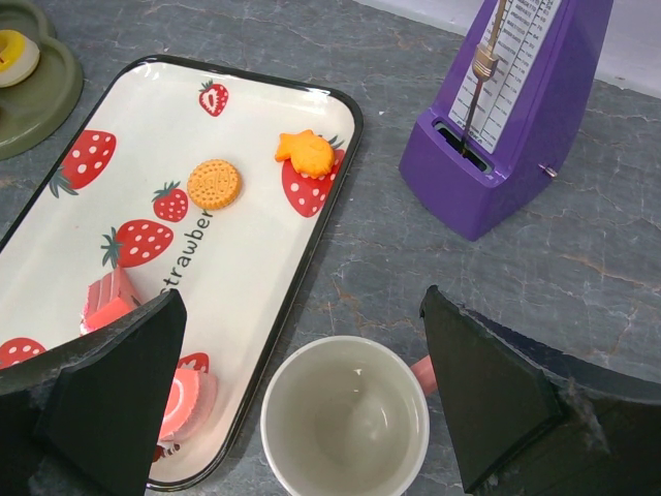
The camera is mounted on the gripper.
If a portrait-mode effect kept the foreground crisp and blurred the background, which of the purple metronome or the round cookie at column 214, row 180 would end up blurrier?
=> the round cookie
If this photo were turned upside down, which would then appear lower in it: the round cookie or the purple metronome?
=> the purple metronome
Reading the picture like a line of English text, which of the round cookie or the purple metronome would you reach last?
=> the purple metronome
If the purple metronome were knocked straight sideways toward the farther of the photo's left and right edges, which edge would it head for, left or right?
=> left
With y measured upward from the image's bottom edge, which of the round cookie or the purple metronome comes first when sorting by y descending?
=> the purple metronome
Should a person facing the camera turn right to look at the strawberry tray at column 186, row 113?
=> yes
